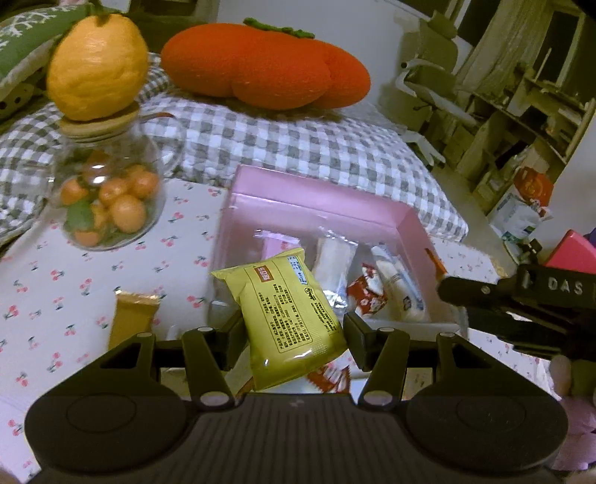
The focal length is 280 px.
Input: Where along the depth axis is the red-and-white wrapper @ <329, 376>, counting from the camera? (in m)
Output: 0.185
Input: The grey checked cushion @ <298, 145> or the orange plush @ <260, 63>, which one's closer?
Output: orange plush
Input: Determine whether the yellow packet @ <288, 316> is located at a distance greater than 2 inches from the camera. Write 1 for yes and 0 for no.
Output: 1
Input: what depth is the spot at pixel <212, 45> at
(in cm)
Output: 28.1
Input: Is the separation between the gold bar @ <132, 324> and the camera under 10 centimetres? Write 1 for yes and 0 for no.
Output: 0
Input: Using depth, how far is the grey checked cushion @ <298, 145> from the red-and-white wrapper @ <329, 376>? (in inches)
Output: 11.7
